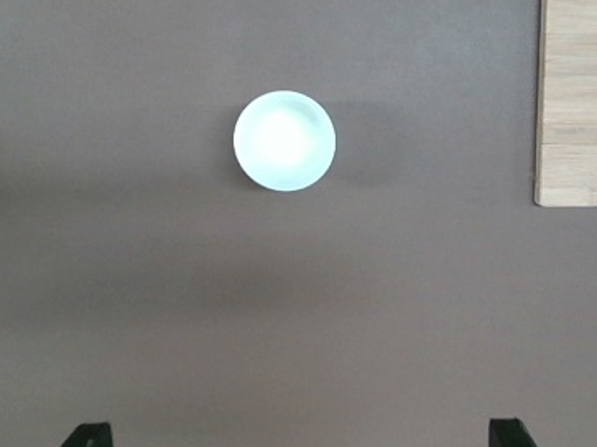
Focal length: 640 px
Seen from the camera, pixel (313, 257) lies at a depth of 57.9 cm.
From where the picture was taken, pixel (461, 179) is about 55.7 cm away.
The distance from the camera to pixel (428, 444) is 60.5 cm.
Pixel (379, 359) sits 59.2 cm from the camera.
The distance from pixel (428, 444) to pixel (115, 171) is 38.5 cm.
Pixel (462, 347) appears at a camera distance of 58.5 cm.
